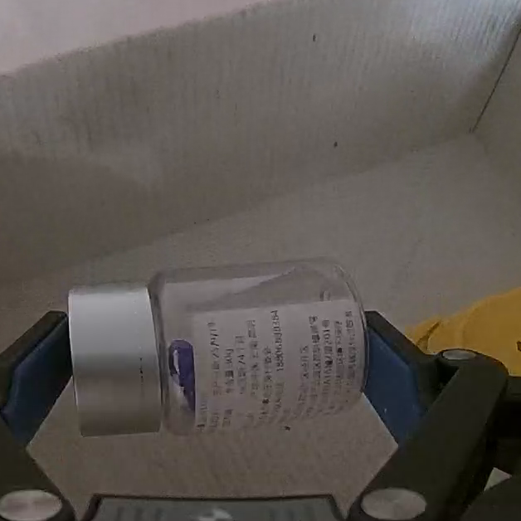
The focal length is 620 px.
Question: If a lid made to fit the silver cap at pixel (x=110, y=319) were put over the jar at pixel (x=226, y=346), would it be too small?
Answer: Yes

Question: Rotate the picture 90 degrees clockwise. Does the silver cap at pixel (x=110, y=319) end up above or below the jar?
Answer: Above

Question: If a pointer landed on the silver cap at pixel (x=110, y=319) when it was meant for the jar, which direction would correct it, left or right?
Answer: Right

